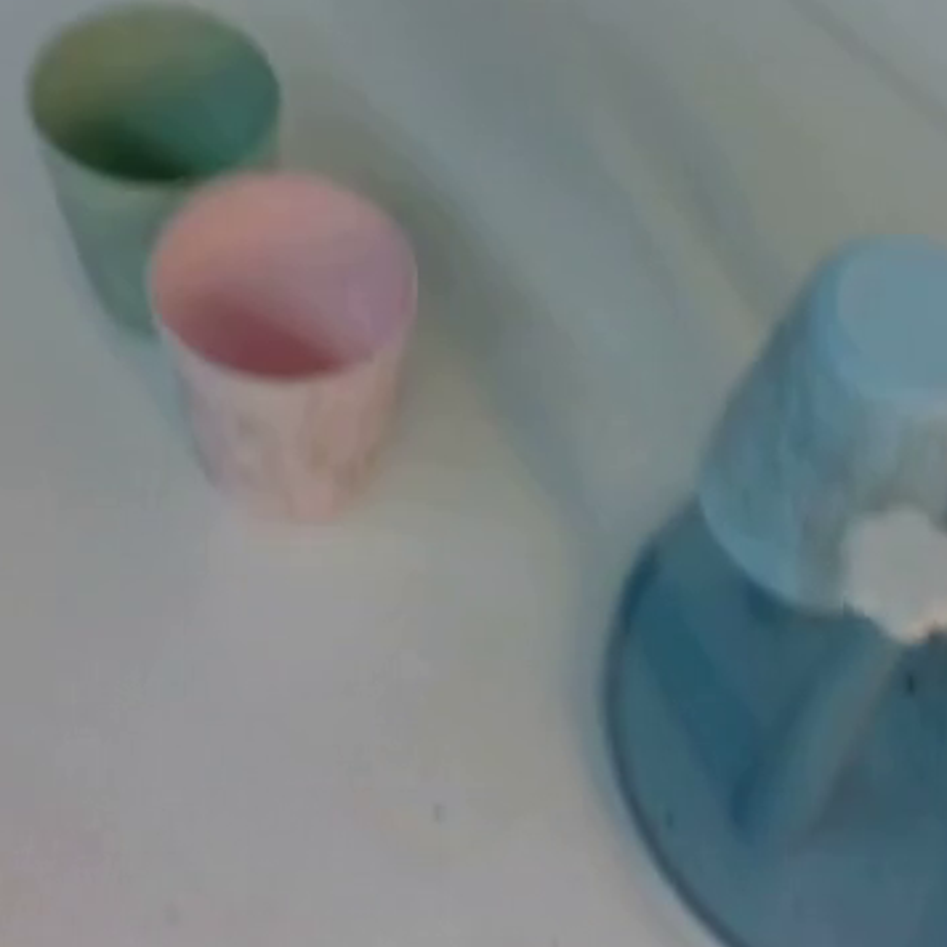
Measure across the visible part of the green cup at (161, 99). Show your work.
Physical size ≈ 8.3 cm
Endpoints: (69, 227), (217, 23)
Size in pixels = √((217 − 69)² + (227 − 23)²) = 252 px
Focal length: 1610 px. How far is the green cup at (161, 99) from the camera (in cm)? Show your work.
Distance from the camera = focal length × physical size / size in pixels = 1610 × 8.3 / 252 = 53.0 cm
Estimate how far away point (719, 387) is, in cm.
58.7
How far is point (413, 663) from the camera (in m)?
0.506
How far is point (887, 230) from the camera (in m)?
0.648
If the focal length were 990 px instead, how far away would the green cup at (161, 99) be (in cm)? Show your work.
Distance from the camera = focal length × physical size / size in pixels = 990 × 8.3 / 252 = 32.6 cm
